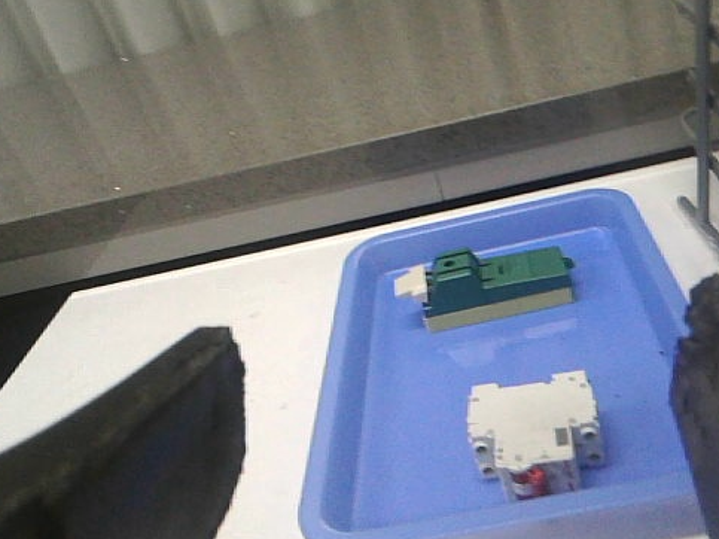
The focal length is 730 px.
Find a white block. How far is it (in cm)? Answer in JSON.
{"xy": [538, 431], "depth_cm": 42.0}
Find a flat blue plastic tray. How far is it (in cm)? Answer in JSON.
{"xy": [369, 472], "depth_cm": 47.0}
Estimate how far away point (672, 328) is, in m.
0.489
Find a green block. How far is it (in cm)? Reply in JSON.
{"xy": [493, 288], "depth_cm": 56.5}
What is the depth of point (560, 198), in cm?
66.1
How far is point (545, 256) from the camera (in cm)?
58.3
